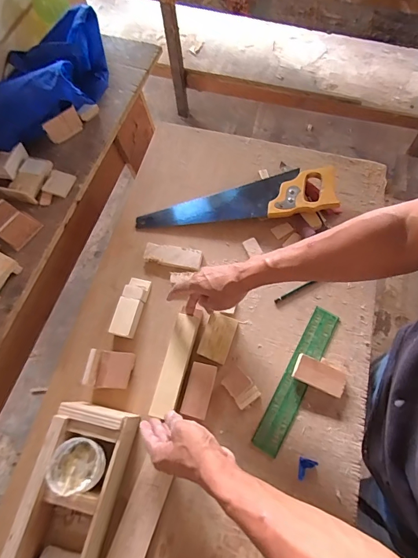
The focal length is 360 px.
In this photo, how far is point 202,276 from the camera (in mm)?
566

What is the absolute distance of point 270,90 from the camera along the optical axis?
145.2 cm

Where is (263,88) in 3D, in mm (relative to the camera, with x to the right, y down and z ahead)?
(237, -831, 1460)

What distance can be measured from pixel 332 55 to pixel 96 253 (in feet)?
5.407

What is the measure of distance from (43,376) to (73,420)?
994 millimetres

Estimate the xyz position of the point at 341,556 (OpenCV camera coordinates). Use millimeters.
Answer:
(119, 245, 336)

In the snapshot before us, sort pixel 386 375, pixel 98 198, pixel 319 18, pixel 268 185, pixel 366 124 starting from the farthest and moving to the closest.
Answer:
pixel 366 124 → pixel 319 18 → pixel 98 198 → pixel 268 185 → pixel 386 375

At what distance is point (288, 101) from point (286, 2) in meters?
0.444

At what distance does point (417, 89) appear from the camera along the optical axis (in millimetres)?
1691

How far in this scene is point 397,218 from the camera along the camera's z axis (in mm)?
384

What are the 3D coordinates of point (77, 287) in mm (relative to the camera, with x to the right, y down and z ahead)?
(-530, 28, 1514)

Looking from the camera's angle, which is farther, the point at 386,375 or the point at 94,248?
the point at 94,248

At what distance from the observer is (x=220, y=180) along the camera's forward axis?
30.20 inches

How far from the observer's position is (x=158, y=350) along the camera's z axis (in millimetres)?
653

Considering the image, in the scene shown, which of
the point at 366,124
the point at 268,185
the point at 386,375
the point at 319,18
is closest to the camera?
the point at 386,375

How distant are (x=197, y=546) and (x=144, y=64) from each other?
958mm

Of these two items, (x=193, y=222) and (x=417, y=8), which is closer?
(x=193, y=222)

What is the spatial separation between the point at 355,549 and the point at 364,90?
201.3 cm

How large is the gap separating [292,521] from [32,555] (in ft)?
1.273

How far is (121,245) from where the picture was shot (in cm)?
71.9

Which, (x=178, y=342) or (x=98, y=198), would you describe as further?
(x=98, y=198)

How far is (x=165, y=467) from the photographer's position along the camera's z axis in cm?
49.4

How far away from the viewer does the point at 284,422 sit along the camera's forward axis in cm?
59.9
